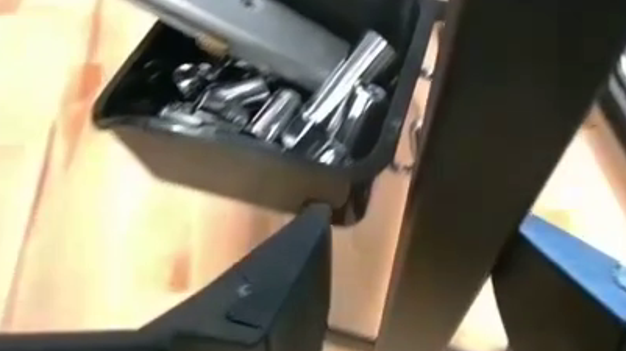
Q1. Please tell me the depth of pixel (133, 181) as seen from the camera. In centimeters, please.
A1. Approximately 31.6 centimeters.

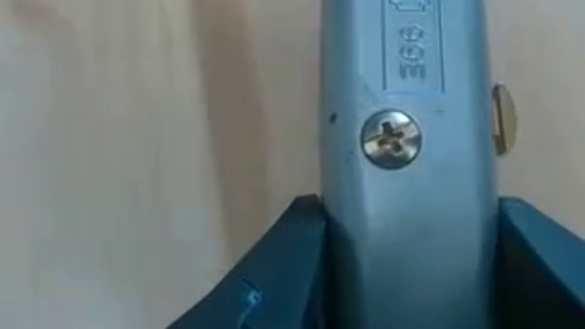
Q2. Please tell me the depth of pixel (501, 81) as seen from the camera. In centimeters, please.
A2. Approximately 13.8 centimeters.

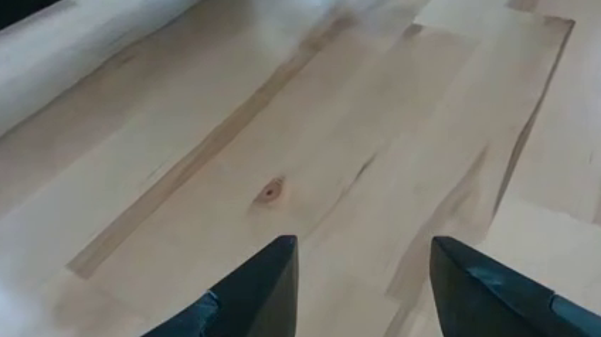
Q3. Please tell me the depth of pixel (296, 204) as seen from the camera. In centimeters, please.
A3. Approximately 18.5 centimeters.

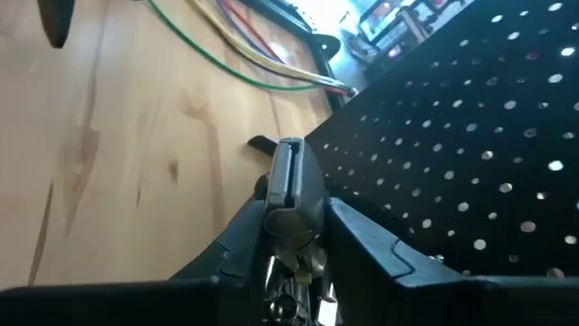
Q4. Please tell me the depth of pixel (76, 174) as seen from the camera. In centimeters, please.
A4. Approximately 21.8 centimeters.

